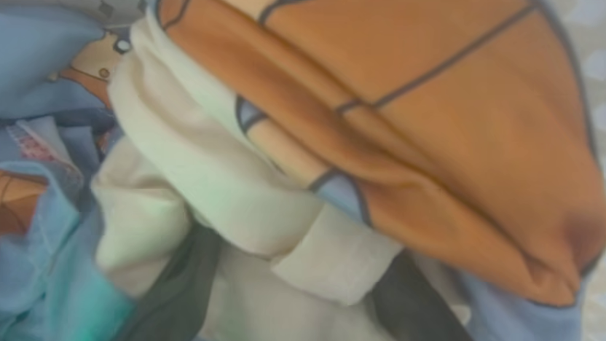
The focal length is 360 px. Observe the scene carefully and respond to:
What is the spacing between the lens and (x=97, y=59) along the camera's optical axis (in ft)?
0.322

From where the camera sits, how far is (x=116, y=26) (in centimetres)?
10.2

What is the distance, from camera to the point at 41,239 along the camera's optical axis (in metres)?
0.089

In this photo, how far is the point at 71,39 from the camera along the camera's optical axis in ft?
0.296

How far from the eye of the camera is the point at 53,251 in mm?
89

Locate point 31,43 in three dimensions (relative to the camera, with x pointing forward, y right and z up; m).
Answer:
(0.087, -0.069, 0.032)

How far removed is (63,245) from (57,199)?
12 mm

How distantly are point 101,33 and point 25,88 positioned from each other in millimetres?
24

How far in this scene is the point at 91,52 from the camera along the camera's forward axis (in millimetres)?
97

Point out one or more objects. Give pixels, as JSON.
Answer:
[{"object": "clothes", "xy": [387, 92]}]

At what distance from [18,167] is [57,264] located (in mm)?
27

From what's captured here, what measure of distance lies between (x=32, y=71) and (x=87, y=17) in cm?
2.0

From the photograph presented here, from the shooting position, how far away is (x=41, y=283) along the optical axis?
0.088m

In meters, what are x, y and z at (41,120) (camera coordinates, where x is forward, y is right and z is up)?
(0.096, -0.072, 0.014)

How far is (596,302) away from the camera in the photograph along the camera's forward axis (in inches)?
3.78
